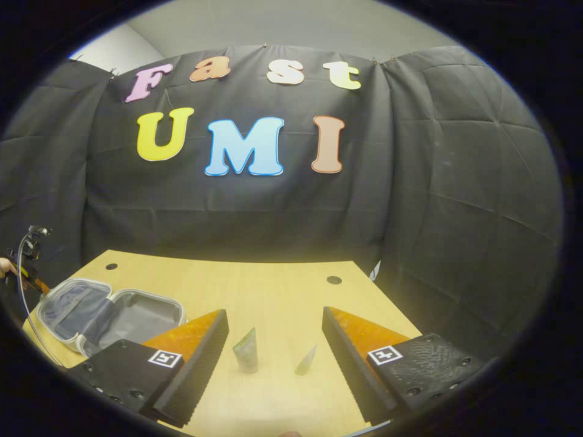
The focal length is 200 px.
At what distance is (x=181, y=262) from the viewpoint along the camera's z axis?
651 mm

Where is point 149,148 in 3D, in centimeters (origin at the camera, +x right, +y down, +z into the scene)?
(-70.2, -41.2, 72.0)

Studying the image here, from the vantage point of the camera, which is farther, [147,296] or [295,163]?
[295,163]

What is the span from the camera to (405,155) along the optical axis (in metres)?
0.766

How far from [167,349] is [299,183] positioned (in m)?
0.848

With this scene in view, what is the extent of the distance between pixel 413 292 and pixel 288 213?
0.721 m

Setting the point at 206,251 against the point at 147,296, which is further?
the point at 206,251

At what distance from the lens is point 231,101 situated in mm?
741

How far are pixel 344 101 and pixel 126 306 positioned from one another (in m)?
1.263

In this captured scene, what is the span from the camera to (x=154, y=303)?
330 millimetres

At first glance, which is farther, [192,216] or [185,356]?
[192,216]

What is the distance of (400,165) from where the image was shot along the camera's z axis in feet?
2.645

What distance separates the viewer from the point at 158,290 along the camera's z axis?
45.8 cm

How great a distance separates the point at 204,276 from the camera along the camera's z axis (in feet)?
1.935

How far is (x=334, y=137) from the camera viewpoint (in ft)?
2.711

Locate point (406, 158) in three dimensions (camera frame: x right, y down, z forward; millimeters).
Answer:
(550, -322, 764)

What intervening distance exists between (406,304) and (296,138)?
1.005 meters

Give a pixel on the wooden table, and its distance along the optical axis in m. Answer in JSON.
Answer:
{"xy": [262, 285], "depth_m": 0.583}
